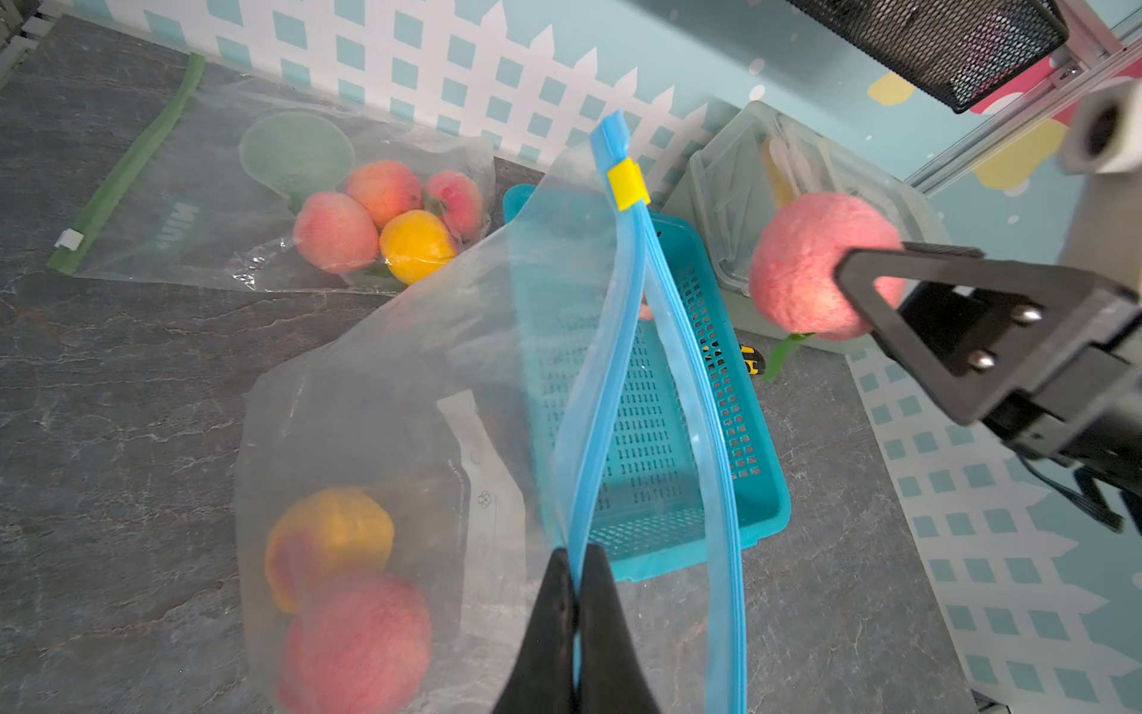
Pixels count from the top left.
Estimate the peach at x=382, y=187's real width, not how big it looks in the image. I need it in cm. 6.2
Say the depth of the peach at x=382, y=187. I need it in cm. 39.8
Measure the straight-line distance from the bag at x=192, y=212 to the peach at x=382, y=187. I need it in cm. 16.4
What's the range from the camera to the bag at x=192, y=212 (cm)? 36.3
